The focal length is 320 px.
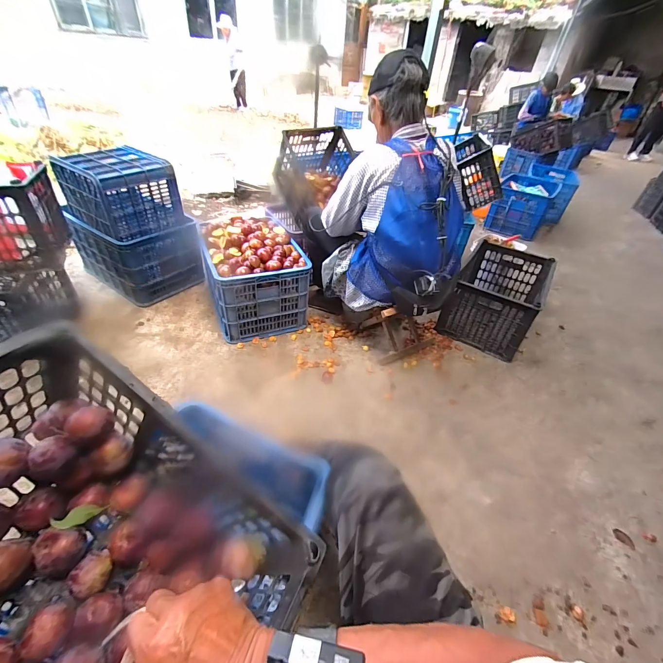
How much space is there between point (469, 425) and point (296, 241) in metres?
1.046

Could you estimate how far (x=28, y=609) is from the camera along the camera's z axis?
44.3 cm

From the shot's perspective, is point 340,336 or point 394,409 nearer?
point 394,409

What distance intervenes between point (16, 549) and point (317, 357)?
961mm

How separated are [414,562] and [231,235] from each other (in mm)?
1279

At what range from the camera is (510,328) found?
1330 mm

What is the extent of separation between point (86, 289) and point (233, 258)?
0.831 meters

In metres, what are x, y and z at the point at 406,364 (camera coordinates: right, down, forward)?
(0.300, 0.131, 1.296)

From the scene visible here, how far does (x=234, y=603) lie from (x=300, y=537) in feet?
0.506

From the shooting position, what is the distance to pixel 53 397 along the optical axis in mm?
547

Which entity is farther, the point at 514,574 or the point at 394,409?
the point at 394,409

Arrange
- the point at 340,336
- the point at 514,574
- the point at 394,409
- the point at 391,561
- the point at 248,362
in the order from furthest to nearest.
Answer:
the point at 340,336
the point at 248,362
the point at 394,409
the point at 514,574
the point at 391,561

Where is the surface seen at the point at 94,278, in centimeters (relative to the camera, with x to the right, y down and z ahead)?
(-113.6, -25.5, 155.2)

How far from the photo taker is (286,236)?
1450 millimetres

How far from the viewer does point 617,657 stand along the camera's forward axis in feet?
2.279

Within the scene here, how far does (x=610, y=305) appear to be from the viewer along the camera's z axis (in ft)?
6.099

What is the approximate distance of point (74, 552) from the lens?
0.477 m

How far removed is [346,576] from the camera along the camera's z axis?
44.3 cm

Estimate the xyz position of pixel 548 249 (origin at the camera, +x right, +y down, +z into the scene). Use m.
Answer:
(1.473, -0.559, 2.198)

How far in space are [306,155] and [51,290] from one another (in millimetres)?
1334

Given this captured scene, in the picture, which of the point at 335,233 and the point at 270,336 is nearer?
the point at 335,233

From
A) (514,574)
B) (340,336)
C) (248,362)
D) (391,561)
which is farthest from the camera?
(340,336)

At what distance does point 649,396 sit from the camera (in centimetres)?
129.4
